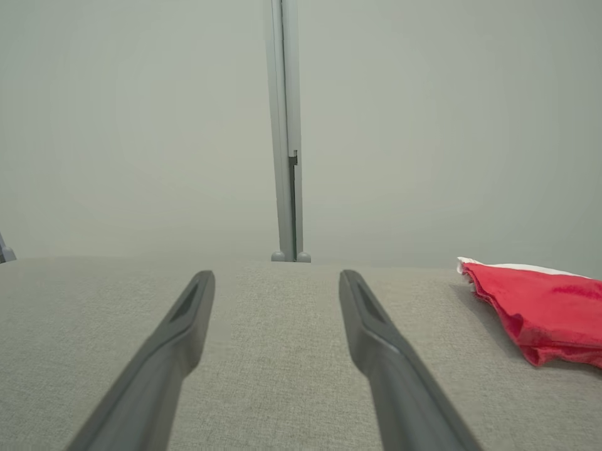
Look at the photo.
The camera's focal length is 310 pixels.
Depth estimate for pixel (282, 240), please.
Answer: The depth is 828 mm.
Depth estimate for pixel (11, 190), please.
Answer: The depth is 873 mm.
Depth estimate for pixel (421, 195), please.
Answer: The depth is 737 mm.
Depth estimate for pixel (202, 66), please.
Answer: The depth is 710 mm.
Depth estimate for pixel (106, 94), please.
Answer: The depth is 751 mm.
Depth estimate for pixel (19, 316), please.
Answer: The depth is 333 mm.
